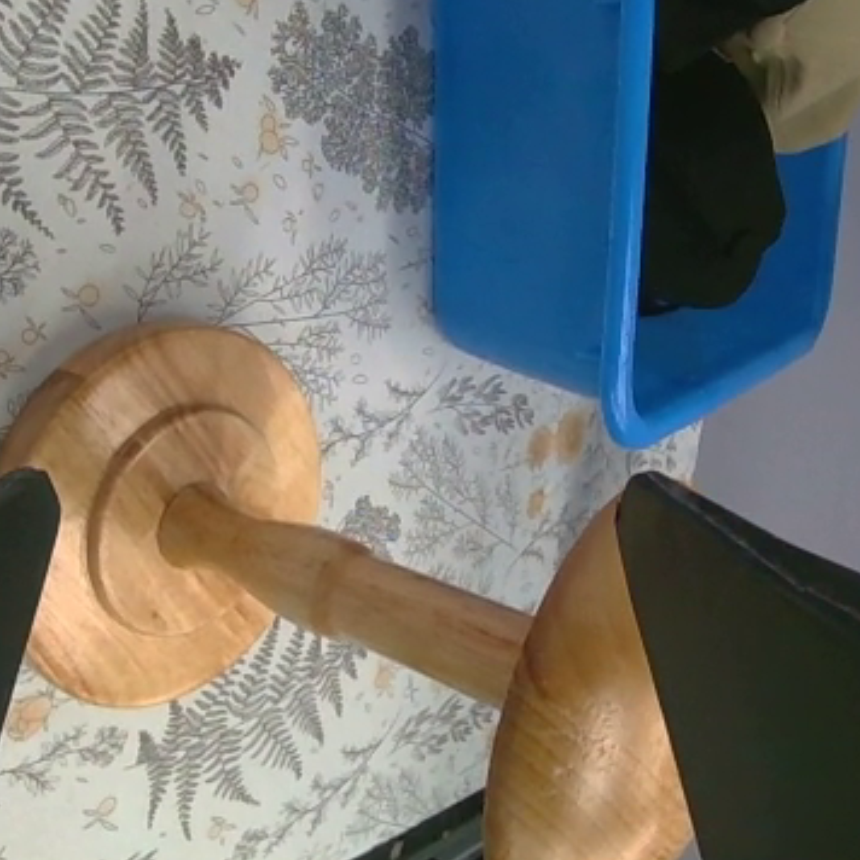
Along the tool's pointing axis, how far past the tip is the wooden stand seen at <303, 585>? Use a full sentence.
The wooden stand seen at <303, 585> lies ahead of the gripper tips, along the gripper axis, by 0.061 meters.
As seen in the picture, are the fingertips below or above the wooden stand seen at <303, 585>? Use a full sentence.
In the picture, the fingertips are above the wooden stand seen at <303, 585>.
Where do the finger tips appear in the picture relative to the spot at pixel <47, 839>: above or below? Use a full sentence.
In the picture, the finger tips are above the spot at pixel <47, 839>.
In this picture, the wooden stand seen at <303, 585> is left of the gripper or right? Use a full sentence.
With the gripper as reference, the wooden stand seen at <303, 585> sits to the left.
